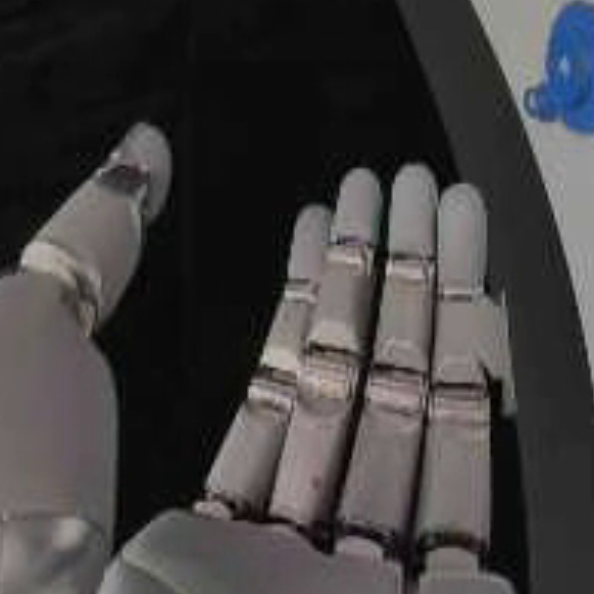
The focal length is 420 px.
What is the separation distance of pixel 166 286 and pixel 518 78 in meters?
0.60

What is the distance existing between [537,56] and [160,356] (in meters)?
0.62

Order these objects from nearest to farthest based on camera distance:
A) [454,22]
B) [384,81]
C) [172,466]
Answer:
[454,22] → [172,466] → [384,81]

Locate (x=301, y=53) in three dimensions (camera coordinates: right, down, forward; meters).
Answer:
(0.025, -0.413, 0.840)

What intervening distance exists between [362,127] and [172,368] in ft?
1.64

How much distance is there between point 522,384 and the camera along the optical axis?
0.35m

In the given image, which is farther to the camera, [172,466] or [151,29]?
[151,29]

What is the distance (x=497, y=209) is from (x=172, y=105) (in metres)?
0.69

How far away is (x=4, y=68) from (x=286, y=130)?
2.907 feet

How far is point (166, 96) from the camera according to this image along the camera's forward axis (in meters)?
0.84

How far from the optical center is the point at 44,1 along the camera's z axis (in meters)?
1.01

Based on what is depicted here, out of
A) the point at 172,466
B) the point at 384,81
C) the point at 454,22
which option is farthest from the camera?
the point at 384,81

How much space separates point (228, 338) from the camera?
2.227 ft

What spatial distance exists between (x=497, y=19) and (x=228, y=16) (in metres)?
0.76

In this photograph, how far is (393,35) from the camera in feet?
2.75

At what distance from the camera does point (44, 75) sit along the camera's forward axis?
0.91 meters

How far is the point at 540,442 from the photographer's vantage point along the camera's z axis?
32.6cm

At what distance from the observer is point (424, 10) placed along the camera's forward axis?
44.8 centimetres

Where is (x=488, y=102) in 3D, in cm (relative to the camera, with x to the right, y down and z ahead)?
(17.8, -13.4, 35.0)

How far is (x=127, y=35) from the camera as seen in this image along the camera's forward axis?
2.990 ft

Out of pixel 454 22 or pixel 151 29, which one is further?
pixel 151 29

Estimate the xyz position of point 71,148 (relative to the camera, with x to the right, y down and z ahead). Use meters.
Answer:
(-0.502, -0.276, 0.824)

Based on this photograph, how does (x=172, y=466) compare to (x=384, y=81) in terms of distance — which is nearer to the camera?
(x=172, y=466)
